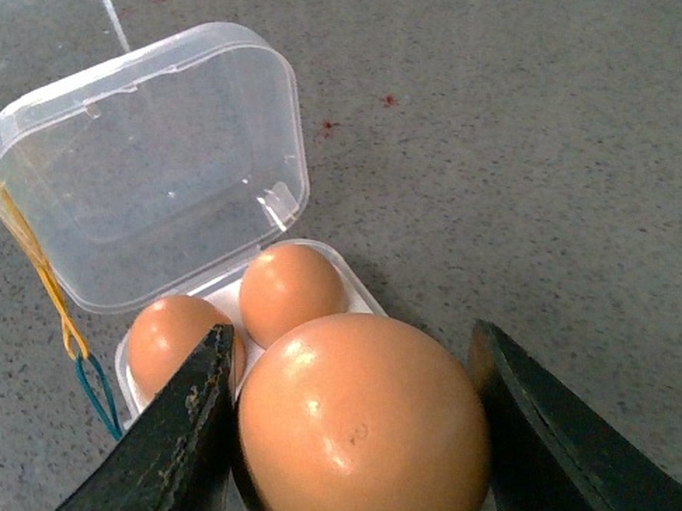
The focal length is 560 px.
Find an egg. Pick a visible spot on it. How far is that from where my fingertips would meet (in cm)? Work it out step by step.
Where the fingertips would meet: pixel (338, 343), depth ≈ 10.0 cm
Egg: pixel (364, 434), depth ≈ 7.3 cm
Forward = object depth − fingertip depth = 7.3 − 10.0 = -2.7 cm
Right of the fingertips ≈ 0.1 cm
Down from the fingertips ≈ 0.6 cm
Distance = √(forward² + right² + down²) = √((-2.7)² + 0.1² + 0.6²) = 2.8 cm
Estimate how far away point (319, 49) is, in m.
0.417
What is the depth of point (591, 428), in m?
0.072
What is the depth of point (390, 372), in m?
0.079
